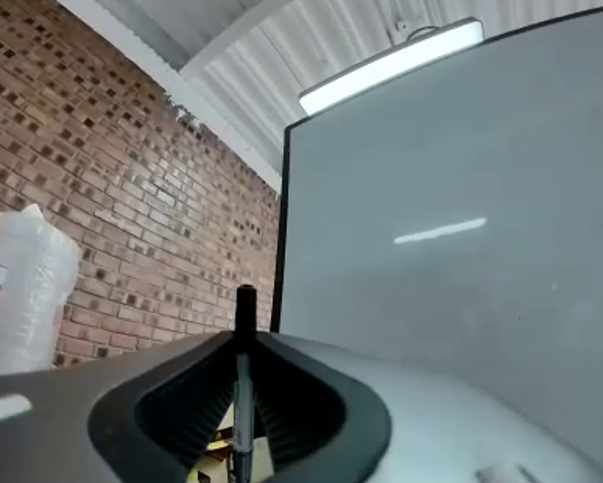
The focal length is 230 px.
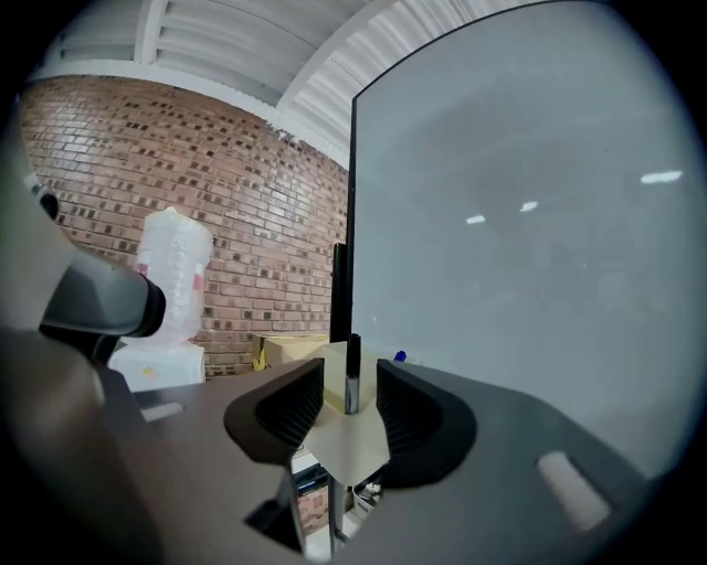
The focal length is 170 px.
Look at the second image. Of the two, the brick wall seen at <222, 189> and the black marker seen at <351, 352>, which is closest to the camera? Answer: The black marker.
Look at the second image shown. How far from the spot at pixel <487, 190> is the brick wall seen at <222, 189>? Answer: Around 1.147 meters.
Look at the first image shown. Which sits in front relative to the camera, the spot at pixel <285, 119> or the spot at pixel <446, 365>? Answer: The spot at pixel <446, 365>.
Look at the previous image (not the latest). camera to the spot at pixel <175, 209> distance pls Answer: Around 1.095 meters.
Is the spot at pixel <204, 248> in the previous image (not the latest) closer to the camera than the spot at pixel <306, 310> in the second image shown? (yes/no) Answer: No.
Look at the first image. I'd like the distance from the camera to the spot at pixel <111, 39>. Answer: Around 0.754 meters.
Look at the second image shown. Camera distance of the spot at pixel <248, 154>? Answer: Around 0.839 meters.
